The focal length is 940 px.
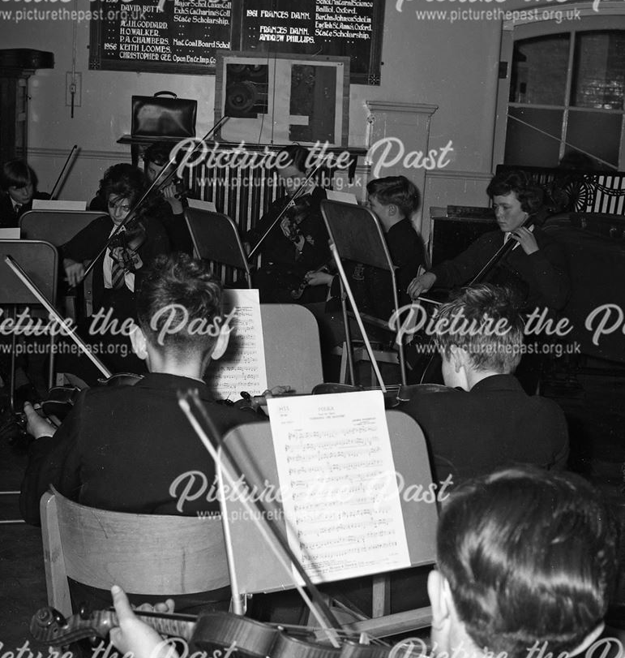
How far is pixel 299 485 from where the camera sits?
4.76 ft

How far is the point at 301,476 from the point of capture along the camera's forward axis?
145 centimetres

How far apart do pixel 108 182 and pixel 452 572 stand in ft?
10.7

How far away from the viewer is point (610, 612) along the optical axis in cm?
133

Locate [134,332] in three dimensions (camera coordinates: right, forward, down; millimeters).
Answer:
(-349, 1851, 6)

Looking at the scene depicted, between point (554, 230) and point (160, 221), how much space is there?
67.9 inches

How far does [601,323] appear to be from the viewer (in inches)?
129

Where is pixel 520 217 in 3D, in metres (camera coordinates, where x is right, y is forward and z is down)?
(0.80, 3.62, -0.43)

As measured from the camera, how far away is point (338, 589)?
199cm

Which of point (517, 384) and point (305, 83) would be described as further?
point (305, 83)

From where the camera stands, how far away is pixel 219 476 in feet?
4.44

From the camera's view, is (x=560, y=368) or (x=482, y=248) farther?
(x=560, y=368)

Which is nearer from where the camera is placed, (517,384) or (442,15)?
(517,384)

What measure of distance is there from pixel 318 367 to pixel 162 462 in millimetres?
950

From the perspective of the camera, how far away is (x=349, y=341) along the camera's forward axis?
331cm

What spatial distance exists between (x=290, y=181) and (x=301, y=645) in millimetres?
4388

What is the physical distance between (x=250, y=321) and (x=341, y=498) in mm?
990

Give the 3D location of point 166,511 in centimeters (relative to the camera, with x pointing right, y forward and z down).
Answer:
(-25, 162, 31)

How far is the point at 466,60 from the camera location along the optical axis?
615cm

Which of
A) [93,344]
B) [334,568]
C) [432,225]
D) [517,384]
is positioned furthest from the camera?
[432,225]

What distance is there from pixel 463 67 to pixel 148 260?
10.8 feet

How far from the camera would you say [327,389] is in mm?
2152

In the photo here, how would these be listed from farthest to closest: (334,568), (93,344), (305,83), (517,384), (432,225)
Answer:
(305,83), (432,225), (93,344), (517,384), (334,568)
